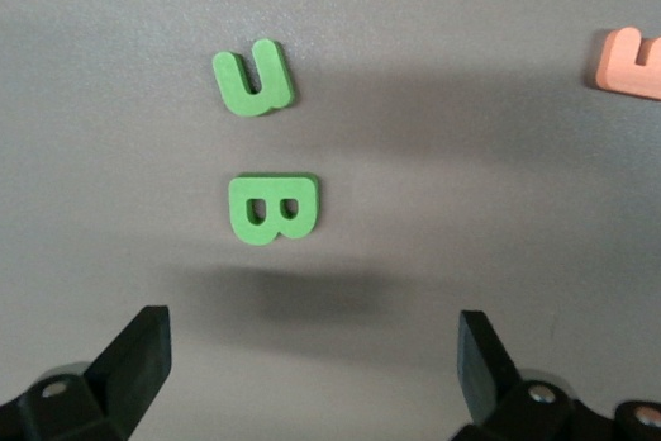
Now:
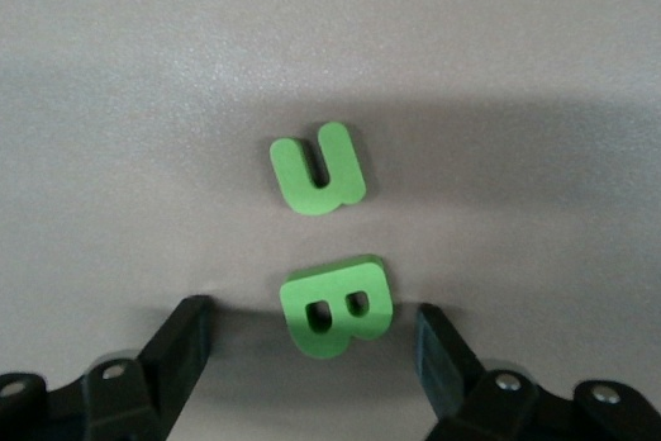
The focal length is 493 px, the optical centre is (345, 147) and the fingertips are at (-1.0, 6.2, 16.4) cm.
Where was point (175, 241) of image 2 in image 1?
[137, 139]
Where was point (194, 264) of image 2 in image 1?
[153, 159]
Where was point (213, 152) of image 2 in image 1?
[168, 64]
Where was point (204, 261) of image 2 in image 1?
[162, 156]
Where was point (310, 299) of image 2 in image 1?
[252, 195]
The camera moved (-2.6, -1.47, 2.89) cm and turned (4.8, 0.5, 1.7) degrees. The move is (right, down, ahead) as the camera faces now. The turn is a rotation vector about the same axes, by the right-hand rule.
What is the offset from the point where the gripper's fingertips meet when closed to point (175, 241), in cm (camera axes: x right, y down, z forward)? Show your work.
Same point in image 1: (137, 139)
Lens distortion: small
With the camera's turn undone = (137, 139) rotated by (-4.8, -0.5, -1.7) degrees = (132, 187)
Shift in y = 187 − 241 = -54 px
Pixels from centre = 187 − 147 = 40 px
Depth = (focal length × move down − pixels from centre × move ahead) / shift = (493 × (-1.47) − 40 × 2.89) / (-54) = (-724.71 − 115.6) / (-54) = -840.31 / (-54) = 15.6 cm
Right of the camera = (x − centre x) × depth / focal length = (175 − 345) × 15.6 / 493 = -5.4 cm
Down from the camera = (y − centre y) × depth / focal length = (241 − 147) × 15.6 / 493 = 3.0 cm
Offset = (right, down, depth) − fingertips = (-5.4, 3.0, 15.6) − (-1.0, 6.2, 16.4) = (-4.4, -3.2, -0.8) cm
Between the fingers? no
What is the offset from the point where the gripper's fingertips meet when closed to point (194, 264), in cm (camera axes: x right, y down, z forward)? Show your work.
Same point in image 1: (153, 159)
Lens distortion: small
With the camera's turn undone = (153, 159) rotated by (-4.8, -0.5, -1.7) degrees = (148, 206)
Shift in y = 206 − 264 = -58 px
Pixels from centre = 206 − 147 = 59 px
Depth = (focal length × move down − pixels from centre × move ahead) / shift = (493 × (-1.47) − 59 × 2.89) / (-58) = (-724.71 − 170.51) / (-58) = -895.22 / (-58) = 15.4 cm
Right of the camera = (x − centre x) × depth / focal length = (194 − 345) × 15.4 / 493 = -4.7 cm
Down from the camera = (y − centre y) × depth / focal length = (264 − 147) × 15.4 / 493 = 3.7 cm
Offset = (right, down, depth) − fingertips = (-4.7, 3.7, 15.4) − (-1.0, 6.2, 16.4) = (-3.7, -2.5, -1.0) cm
Between the fingers? no
